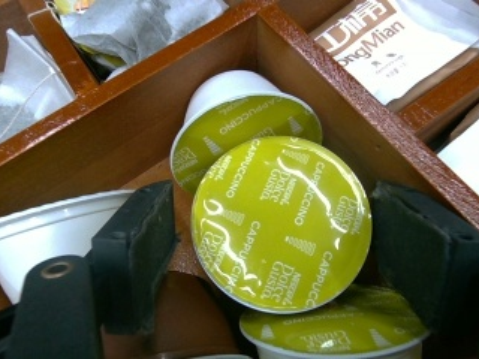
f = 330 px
1. If the white cup tows the yellow-green cappuccino capsule at x=282, y=223 behind it, which way is the pair heading in the image, right or left?
left
2. If a cursor moved straight across the picture from left to right, would it pass the white cup before the yellow-green cappuccino capsule at x=282, y=223?
yes
